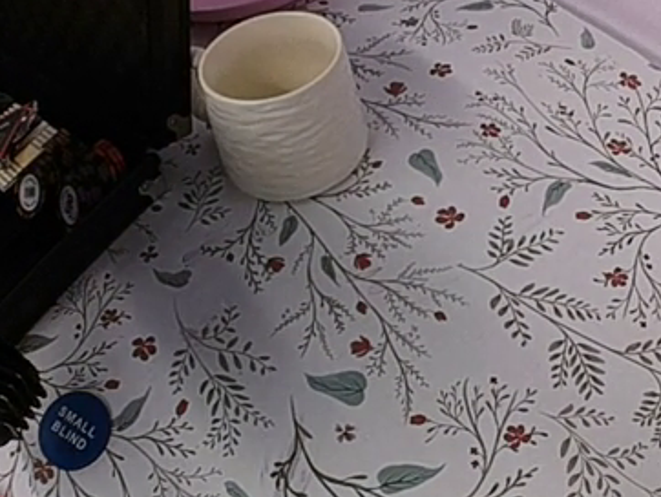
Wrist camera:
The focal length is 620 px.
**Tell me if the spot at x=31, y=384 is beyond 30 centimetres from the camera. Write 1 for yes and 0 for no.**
0

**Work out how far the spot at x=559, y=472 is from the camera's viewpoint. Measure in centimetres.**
27.7

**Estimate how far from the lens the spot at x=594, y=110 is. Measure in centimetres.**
41.1

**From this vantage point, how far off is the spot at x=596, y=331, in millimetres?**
316

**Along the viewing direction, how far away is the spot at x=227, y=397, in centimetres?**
33.0

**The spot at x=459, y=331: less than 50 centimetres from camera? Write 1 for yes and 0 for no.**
1

